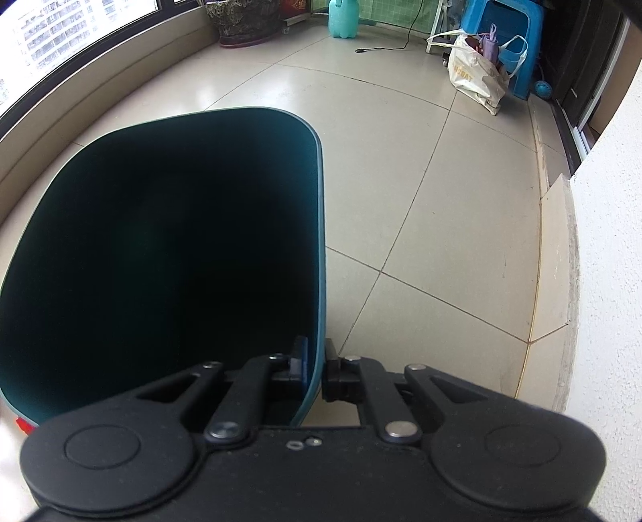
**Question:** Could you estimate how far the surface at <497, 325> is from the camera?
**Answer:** It's about 39.5 cm away.

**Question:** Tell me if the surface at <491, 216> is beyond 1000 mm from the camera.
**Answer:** no

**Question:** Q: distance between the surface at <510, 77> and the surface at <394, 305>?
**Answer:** 91.0 cm or so.

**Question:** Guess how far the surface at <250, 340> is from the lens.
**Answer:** 32.6 cm, roughly.

